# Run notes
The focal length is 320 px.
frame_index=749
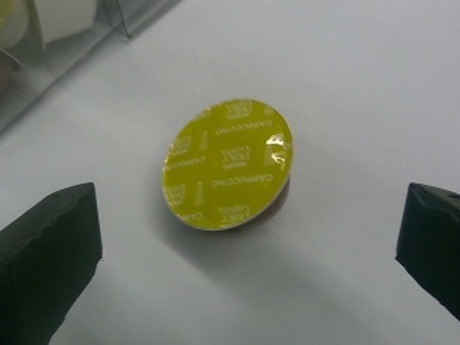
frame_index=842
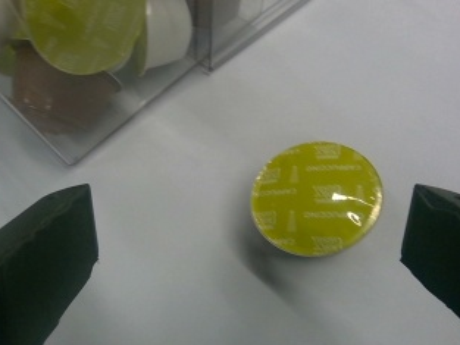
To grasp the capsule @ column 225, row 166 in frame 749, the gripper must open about 53 mm.
